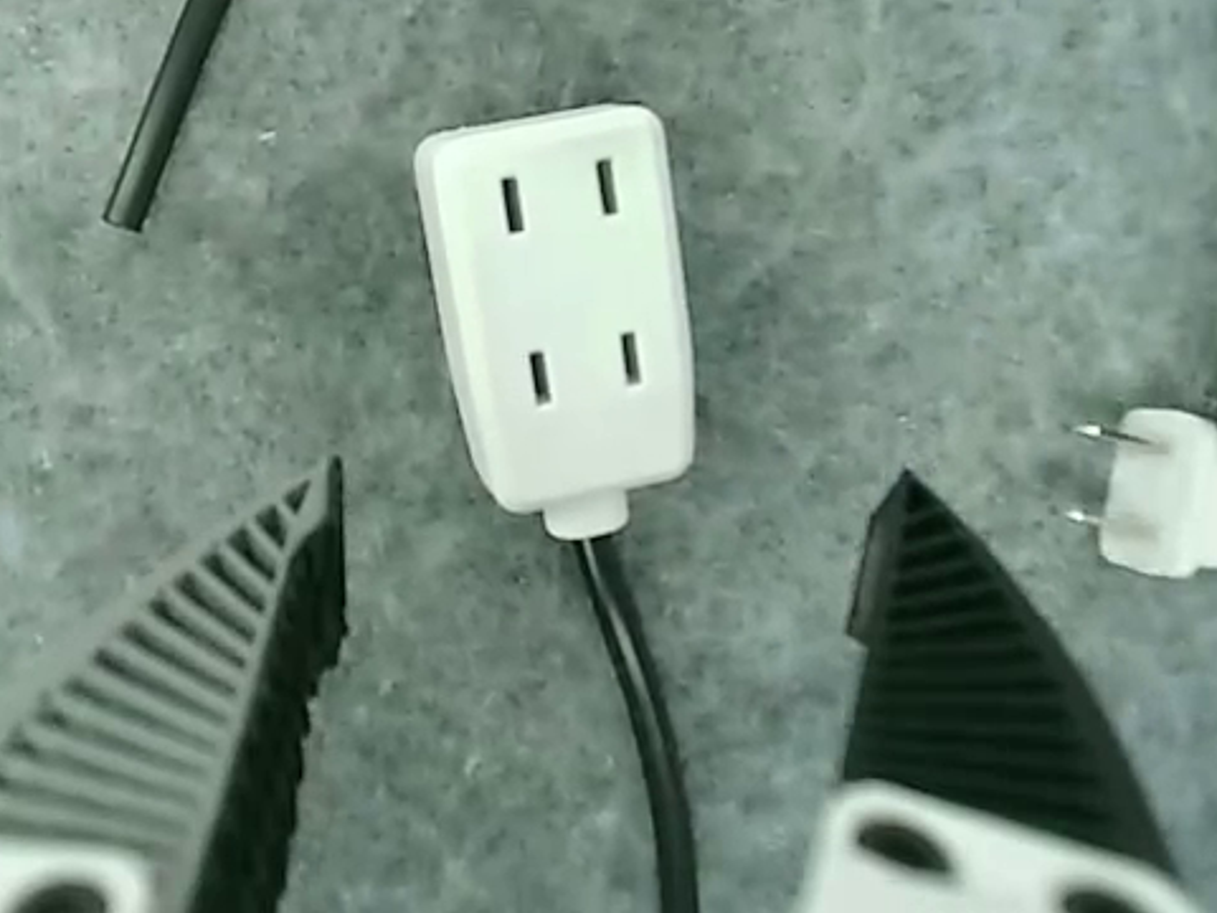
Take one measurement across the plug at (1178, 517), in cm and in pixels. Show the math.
Real size ≈ 2.4 cm
Opposite edges: (1178, 412), (1178, 576)
Size in the image = 576 - 412 = 164 px
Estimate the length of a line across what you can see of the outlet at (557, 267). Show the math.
Real size ≈ 4.8 cm
Opposite edges: (533, 118), (595, 491)
Size in the image = √((595 - 533)² + (491 - 118)²) = 378 px
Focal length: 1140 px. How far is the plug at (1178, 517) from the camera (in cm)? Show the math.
Distance from the camera = focal length · real size / size in the image = 1140 · 2.4 / 164 = 16.7 cm
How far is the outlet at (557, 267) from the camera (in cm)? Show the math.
Distance from the camera = focal length · real size / size in the image = 1140 · 4.8 / 378 = 14.5 cm
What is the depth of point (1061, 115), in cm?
17.6
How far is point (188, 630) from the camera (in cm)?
9.5
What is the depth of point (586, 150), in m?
0.140
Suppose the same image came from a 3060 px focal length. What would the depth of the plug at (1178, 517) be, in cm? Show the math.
Distance from the camera = focal length · real size / size in the image = 3060 · 2.4 / 164 = 44.8 cm
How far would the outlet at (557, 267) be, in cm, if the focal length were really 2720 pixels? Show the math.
Distance from the camera = focal length · real size / size in the image = 2720 · 4.8 / 378 = 34.5 cm
